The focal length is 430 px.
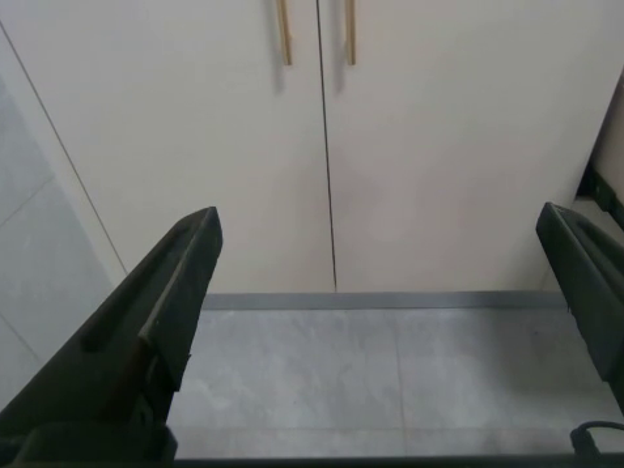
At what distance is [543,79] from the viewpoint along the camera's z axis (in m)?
0.561

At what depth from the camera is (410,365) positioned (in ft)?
2.827

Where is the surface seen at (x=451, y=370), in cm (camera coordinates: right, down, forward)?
(28.6, 27.9, 83.8)

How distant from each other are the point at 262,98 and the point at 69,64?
263 mm

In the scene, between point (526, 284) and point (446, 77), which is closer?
point (446, 77)

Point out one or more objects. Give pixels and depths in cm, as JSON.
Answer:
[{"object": "double cabinet doors", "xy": [326, 130], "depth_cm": 64.2}]

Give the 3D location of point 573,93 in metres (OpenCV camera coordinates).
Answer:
(0.372, -0.201, 0.568)

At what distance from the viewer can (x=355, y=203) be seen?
2.387ft

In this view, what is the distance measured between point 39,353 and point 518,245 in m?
0.831

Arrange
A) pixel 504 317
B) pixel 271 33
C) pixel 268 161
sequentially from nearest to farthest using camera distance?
pixel 271 33, pixel 268 161, pixel 504 317

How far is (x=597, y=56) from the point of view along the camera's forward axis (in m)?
0.534

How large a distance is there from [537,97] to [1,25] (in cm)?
72.7

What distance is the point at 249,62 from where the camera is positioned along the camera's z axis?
585 mm

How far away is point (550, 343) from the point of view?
0.856 metres

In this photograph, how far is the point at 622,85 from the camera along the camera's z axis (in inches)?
22.45

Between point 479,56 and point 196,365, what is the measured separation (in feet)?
2.571

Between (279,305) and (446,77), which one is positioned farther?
(279,305)

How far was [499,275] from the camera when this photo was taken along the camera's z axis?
2.664 feet
